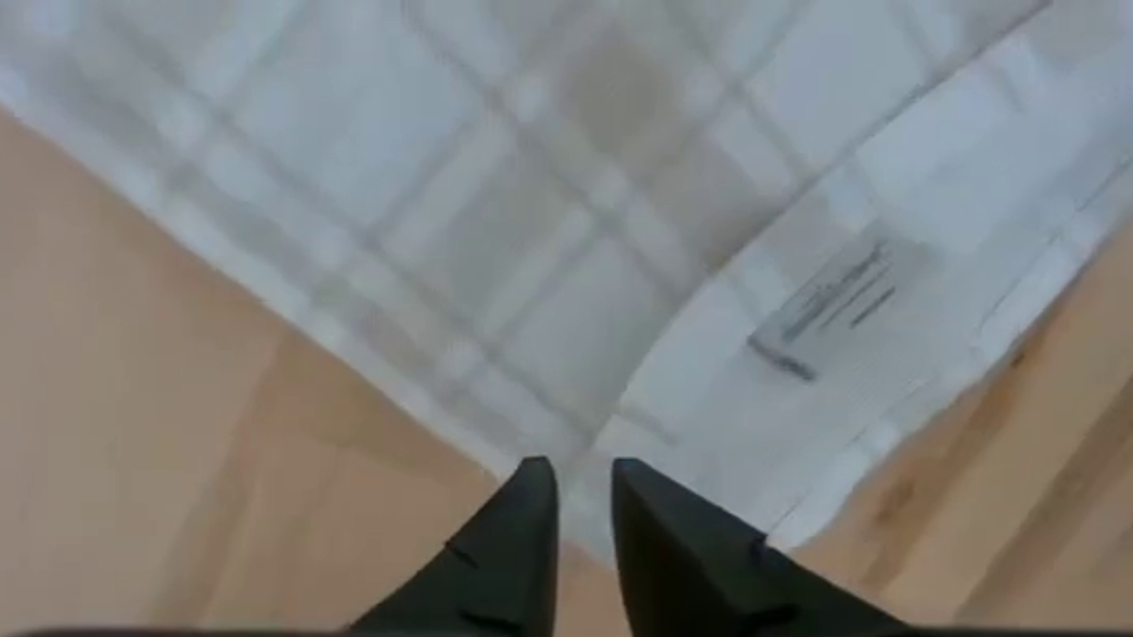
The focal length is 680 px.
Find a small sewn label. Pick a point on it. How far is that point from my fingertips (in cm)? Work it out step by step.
Where the fingertips would meet: at (585, 502), depth ≈ 11.0 cm
Small sewn label: at (863, 279), depth ≈ 17.7 cm
Ahead = object depth - fingertip depth = 17.7 - 11.0 = 6.7 cm
Right of the fingertips ≈ 7.9 cm
Down from the fingertips ≈ -4.6 cm
Total distance = √(ahead² + right² + down²) = √(6.7² + 7.9² + (-4.6)²) = 11.3 cm
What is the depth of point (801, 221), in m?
0.17
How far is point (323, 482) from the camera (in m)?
0.17
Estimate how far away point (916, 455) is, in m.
0.20
